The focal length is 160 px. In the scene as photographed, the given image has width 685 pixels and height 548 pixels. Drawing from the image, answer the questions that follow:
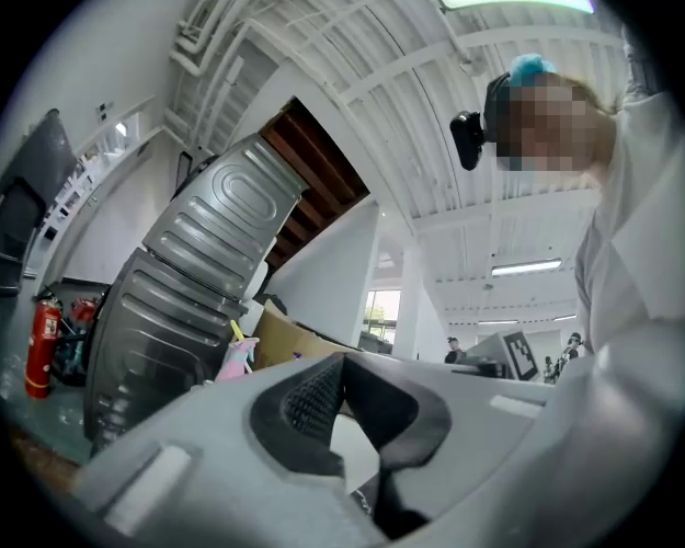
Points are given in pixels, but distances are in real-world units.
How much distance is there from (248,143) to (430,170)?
1719 mm

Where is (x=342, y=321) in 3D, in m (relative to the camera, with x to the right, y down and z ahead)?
(0.000, 0.391, 1.325)

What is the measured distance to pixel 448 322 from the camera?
531.1 cm

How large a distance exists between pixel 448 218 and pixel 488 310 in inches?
164.60

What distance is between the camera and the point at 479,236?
200.8 cm

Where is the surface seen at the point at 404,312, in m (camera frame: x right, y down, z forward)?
(0.766, 0.479, 1.931)

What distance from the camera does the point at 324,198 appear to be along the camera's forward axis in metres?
1.808

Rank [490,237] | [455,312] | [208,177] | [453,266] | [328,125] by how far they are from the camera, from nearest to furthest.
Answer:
[208,177] < [328,125] < [490,237] < [453,266] < [455,312]

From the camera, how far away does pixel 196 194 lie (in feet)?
1.730

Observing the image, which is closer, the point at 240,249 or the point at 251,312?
the point at 240,249

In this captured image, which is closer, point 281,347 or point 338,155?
point 281,347

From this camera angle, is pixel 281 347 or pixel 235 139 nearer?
pixel 281 347

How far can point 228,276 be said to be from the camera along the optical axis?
0.641 m

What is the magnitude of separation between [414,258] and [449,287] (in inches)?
76.97

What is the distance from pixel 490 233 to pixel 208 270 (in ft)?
9.081

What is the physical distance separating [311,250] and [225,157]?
5.293 ft

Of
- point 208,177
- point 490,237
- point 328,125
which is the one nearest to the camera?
point 208,177

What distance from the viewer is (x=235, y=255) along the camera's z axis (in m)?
0.668

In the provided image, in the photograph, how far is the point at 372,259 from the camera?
1.533 metres

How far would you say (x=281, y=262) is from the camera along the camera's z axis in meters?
2.304

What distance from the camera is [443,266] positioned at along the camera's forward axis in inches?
114.33

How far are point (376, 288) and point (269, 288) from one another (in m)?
2.590

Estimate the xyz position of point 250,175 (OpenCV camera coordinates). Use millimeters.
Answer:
(-479, -510, 723)
